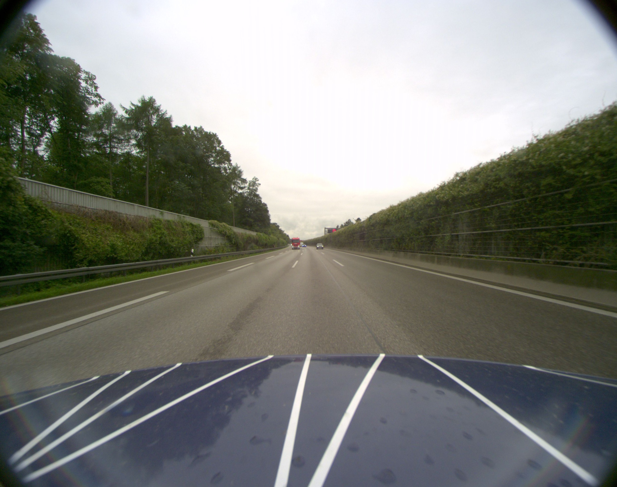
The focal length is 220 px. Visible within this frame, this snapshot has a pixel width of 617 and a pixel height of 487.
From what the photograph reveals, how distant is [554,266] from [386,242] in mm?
14455

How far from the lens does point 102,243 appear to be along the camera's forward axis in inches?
420

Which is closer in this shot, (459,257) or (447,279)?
(447,279)

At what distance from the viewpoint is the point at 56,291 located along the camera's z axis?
9.43 metres

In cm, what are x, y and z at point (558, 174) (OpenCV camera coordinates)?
(713, -206, 622)

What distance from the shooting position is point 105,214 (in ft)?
38.2

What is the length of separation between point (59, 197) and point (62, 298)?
17.4ft

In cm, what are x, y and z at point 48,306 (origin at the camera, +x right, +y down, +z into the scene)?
(-790, 183, 655)

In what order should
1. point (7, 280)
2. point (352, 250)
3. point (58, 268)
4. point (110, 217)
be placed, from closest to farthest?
point (7, 280), point (58, 268), point (110, 217), point (352, 250)

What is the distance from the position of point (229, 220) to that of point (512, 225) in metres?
81.1

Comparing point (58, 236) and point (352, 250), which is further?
point (352, 250)

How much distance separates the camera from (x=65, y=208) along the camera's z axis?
1007 centimetres

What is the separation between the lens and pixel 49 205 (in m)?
9.09

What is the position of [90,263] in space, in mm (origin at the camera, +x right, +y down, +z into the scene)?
(-10789, 869, 10674)

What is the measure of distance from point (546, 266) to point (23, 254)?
718 inches

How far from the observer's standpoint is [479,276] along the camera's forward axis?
8.16 meters

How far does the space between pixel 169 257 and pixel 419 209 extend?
60.1ft

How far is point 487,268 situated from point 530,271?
1530 mm

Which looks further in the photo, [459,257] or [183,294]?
[459,257]

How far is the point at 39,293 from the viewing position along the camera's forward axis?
8.85 meters

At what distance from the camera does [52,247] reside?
9.59 m

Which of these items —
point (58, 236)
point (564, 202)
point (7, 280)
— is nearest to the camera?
point (564, 202)

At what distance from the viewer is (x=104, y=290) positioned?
8.85m
